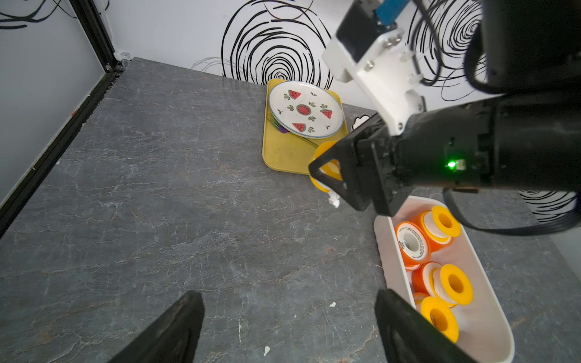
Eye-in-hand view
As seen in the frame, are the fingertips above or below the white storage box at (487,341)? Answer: above
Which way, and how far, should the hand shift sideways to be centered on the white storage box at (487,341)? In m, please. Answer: right: 0.309
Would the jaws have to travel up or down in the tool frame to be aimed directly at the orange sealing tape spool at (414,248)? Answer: down
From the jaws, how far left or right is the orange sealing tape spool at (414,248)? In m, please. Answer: right: 0.224
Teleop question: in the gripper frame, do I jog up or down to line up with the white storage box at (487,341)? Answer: down
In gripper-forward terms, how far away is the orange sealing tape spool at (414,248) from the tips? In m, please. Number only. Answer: 0.209
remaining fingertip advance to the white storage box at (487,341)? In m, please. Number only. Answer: 0.114
